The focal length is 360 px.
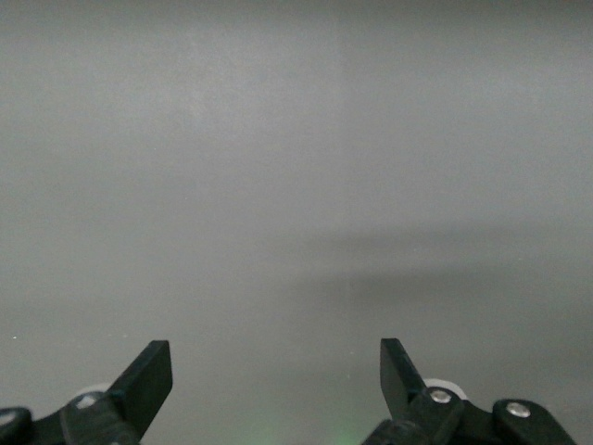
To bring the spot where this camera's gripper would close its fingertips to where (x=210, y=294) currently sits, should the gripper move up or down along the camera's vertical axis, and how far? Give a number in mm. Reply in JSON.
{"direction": "down", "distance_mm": 50}

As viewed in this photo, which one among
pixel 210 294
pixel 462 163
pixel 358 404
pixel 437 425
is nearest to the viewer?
pixel 437 425

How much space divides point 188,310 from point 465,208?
0.48 m

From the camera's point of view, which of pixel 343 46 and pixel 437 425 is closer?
pixel 437 425

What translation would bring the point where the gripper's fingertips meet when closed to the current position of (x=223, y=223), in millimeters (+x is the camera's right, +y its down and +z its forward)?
(-109, -66, 402)

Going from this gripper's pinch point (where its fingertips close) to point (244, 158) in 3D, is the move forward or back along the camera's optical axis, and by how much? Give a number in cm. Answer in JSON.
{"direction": "forward", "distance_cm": 38.1}

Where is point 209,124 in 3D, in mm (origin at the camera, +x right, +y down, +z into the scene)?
(-133, -152, 534)

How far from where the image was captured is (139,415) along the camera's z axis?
4.81 inches

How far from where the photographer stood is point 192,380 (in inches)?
24.64

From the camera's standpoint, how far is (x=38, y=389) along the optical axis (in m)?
0.63

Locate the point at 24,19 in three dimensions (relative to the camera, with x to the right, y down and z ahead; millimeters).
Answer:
(-386, -292, 503)

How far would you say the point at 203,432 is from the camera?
64.9 cm

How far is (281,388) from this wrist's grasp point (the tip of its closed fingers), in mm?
517

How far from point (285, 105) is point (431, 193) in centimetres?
26.0

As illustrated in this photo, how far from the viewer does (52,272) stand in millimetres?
583

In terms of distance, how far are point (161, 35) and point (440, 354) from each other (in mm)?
670

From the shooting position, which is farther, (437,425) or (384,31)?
(384,31)

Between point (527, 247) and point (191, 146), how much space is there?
0.56 m

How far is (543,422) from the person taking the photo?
0.09 metres

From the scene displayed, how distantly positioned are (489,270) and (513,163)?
0.17 m

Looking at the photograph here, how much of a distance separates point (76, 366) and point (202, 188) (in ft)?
1.28

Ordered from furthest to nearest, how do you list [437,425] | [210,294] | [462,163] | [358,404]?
[358,404] → [210,294] → [462,163] → [437,425]

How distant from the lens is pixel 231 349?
2.013ft

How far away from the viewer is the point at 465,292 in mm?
593

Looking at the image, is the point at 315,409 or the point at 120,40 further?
the point at 315,409

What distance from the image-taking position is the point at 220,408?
63.8cm

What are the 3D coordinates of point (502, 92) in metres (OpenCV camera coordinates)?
(0.300, -0.198, 0.526)
